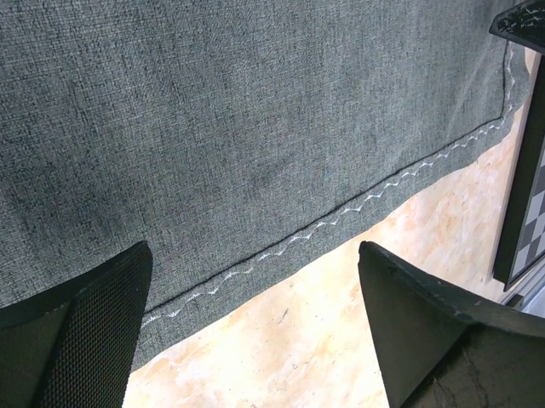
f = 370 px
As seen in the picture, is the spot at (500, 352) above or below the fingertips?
Below.
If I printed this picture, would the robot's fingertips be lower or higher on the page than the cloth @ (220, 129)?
Lower.
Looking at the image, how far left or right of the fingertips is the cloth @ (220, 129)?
16 mm to the left.
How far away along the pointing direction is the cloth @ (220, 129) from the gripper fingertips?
55 mm.
